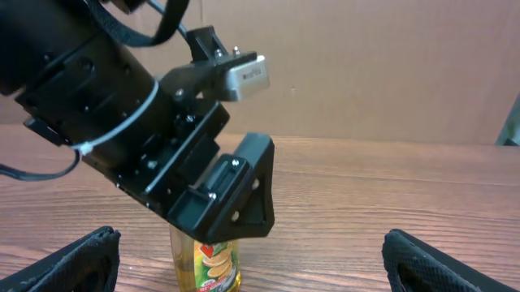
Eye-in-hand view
Question: Up or down, and how much, to bring the fingers in line with the bottle @ (205, 263) in the wrist camera picture (centimetres)? Just the number. Use signs: + is down.
Answer: 11.0

Question: How much does the wrist need to advance for the fingertips to be even with the bottle @ (205, 263) (centimetres)? Just the number.
Answer: 8.6

Question: How far laterally do the gripper fingers have to travel to be aligned with the bottle @ (205, 263) (centimetres)? Just the number. Positive means right.
Answer: -4.4

